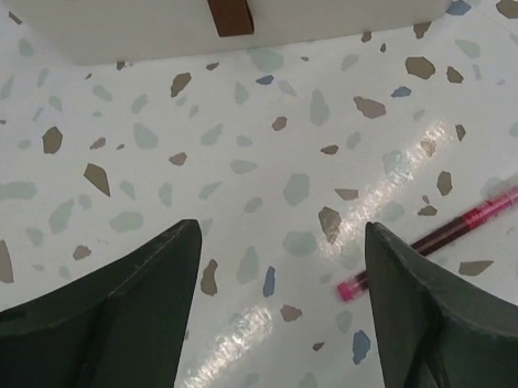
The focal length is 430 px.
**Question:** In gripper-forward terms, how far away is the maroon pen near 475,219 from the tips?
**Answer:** 4.6 centimeters

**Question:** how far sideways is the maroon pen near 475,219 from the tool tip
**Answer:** Right: 9.8 centimeters

